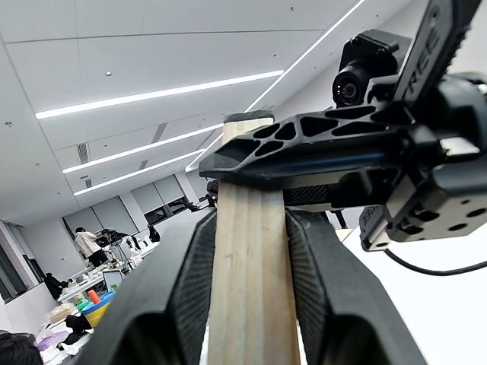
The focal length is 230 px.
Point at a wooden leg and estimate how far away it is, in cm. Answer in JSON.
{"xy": [247, 289], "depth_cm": 8.1}
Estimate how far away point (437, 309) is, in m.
0.362
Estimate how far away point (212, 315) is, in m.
0.078
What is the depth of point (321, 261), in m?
0.062
